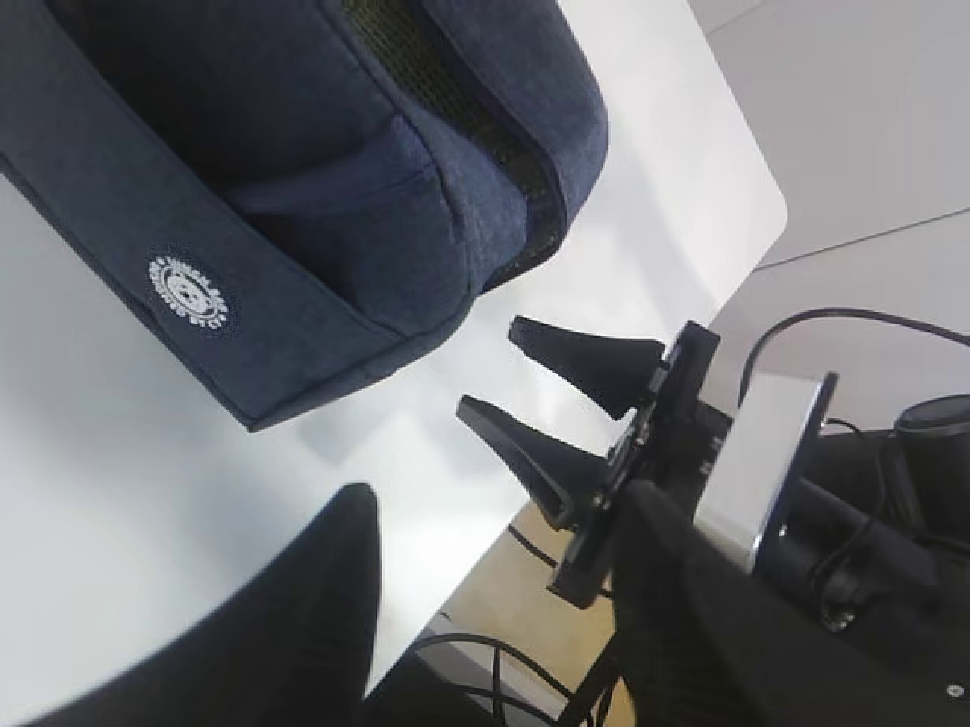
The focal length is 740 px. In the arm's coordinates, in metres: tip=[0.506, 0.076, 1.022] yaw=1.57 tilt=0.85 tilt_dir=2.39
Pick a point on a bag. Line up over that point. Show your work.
Bag: pixel (303, 197)
Going straight down, the gripper lands at: (115, 519)
Gap right in the picture ≈ 0.011 m
Gap up in the picture ≈ 0.102 m
Picture right, in the arm's axes = (cos(yaw), sin(yaw)) = (cos(1.57), sin(1.57)) = (0.001, 1.000)
Picture up, in the arm's axes = (-sin(yaw), cos(yaw)) = (-1.000, 0.001)
Move = gap right × picture right + gap up × picture up = 0.011 × (0.001, 1.000) + 0.102 × (-1.000, 0.001) = (-0.102, 0.011) m
Target = tip + move = (0.506, 0.076) + (-0.102, 0.011) = (0.404, 0.087) m
Distance to move = √((-0.102)² + 0.011²) = 0.103 m
Lined up before moving (within 0.02 m)? 0.103 ≥ 0.02, so no
